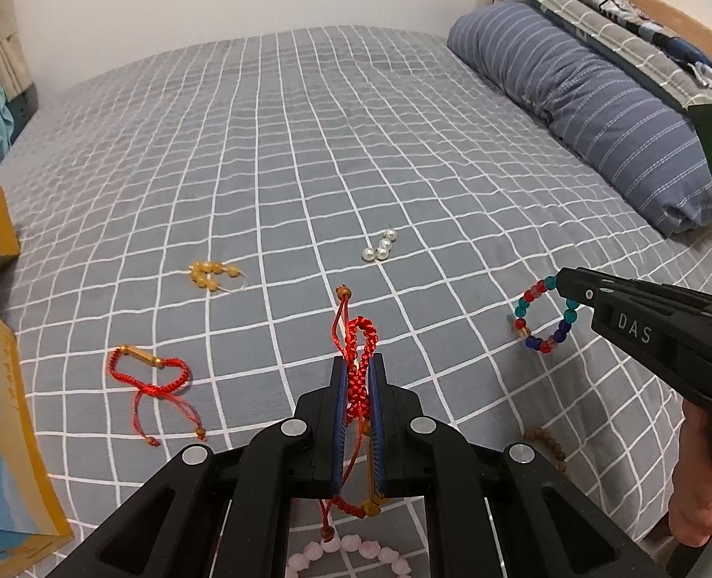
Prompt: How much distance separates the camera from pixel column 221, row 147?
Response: 0.395 m.

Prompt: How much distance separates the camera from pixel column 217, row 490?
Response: 0.062 m.

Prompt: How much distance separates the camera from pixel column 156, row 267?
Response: 0.253 m.

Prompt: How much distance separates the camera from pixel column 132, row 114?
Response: 0.501 m.

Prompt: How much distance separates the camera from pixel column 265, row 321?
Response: 0.227 m.

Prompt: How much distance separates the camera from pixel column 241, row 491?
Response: 0.054 m.

